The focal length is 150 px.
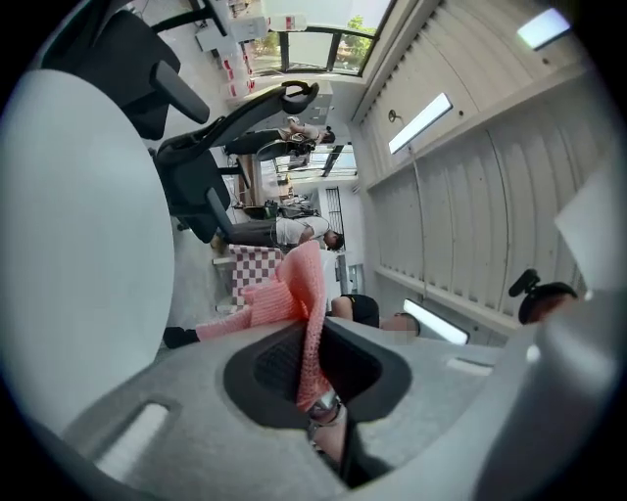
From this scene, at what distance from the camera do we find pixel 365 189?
324.0 cm

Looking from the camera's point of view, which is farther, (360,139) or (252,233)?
(360,139)

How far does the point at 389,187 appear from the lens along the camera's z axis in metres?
2.67

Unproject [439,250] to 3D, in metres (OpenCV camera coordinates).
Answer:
(1.792, 0.050, 1.734)

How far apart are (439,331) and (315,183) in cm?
436.5

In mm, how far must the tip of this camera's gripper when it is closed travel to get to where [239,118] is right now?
621

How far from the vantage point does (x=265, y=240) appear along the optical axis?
151.2cm

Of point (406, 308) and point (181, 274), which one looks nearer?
point (181, 274)

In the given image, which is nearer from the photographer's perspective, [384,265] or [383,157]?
[383,157]

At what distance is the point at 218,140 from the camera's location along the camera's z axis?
1.467 feet

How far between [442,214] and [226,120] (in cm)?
238.3

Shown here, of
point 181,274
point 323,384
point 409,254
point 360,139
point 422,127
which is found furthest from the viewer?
point 360,139

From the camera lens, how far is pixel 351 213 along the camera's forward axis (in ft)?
13.89

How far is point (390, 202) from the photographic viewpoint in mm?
2730

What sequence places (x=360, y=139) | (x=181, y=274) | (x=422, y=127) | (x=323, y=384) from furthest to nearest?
(x=360, y=139)
(x=422, y=127)
(x=181, y=274)
(x=323, y=384)

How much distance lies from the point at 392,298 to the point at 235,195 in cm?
377.5

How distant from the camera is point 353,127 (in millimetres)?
3115

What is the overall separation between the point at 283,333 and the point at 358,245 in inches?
172.06

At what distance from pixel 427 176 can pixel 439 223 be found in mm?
697

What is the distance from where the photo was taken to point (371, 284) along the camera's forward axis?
3.50 meters

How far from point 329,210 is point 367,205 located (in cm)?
123.7

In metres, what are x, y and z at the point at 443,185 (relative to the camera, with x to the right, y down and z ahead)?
(1.700, -0.801, 1.487)

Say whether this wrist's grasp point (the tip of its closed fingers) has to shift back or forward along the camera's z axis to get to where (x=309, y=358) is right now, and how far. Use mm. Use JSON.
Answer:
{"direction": "back", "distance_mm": 22}

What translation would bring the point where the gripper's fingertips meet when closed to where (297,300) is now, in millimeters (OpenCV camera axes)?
(-20, -13, -4)

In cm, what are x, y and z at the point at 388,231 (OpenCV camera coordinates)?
(161.3, -32.5, 296.9)

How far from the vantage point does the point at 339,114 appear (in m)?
2.80

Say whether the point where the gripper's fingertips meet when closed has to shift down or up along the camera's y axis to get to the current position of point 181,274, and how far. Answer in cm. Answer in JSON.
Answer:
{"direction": "down", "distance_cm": 17.7}
